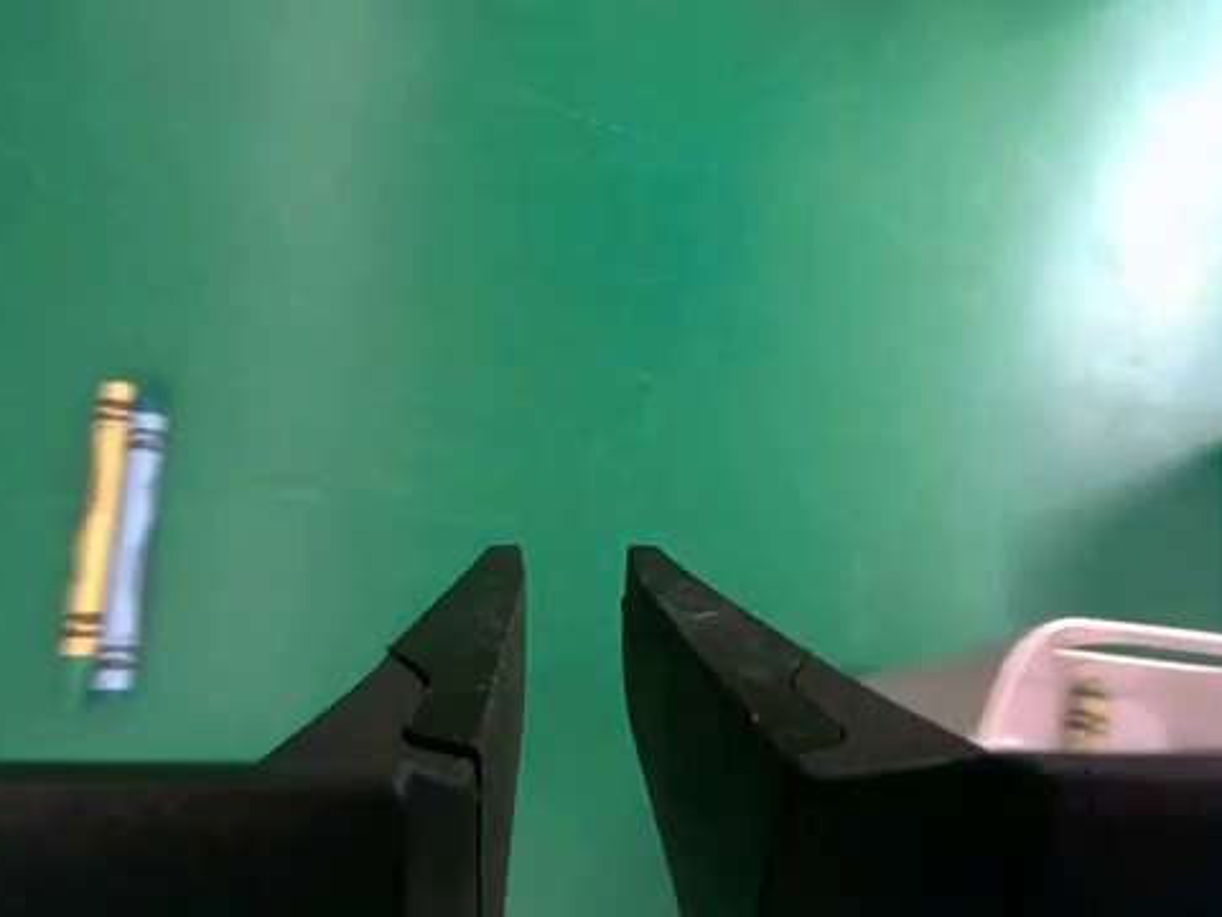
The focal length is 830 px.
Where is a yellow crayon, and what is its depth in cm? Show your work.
Pixel: (115, 396)
Endpoints: (79, 655), (119, 380)
Size in pixels = sqrt((119 - 79)^2 + (655 - 380)^2) = 278 px
Actual size: about 7.7 cm
Distance from the camera = focal length * actual size / size in pixels = 830 * 7.7 / 278 = 23.0 cm
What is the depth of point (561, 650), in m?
0.242
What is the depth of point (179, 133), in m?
0.268
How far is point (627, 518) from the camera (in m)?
0.258
